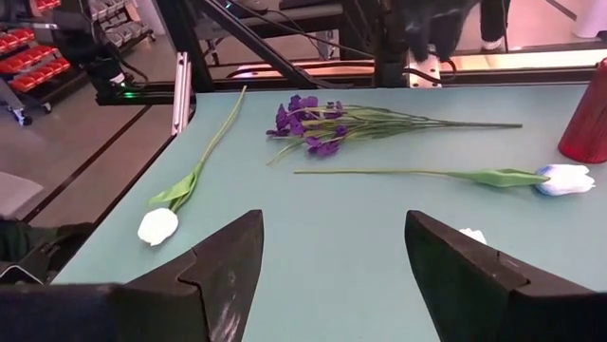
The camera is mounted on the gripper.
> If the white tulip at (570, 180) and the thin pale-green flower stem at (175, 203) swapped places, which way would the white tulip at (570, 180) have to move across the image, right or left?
left
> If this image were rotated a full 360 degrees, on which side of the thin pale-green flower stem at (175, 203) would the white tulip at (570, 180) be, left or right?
right
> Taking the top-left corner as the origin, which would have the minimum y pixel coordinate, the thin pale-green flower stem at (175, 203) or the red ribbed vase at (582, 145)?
the red ribbed vase
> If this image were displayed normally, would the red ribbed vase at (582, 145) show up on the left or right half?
right
